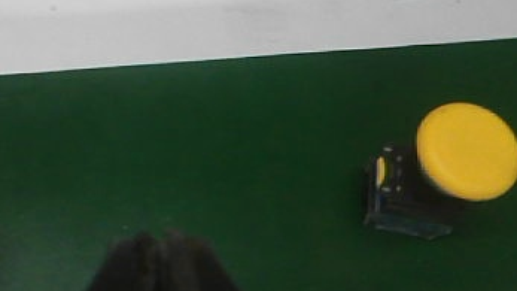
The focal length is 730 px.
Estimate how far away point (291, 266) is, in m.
0.33
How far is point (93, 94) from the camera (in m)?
0.35
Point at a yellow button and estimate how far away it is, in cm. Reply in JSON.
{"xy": [468, 148], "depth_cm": 29.6}
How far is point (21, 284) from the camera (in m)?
0.32
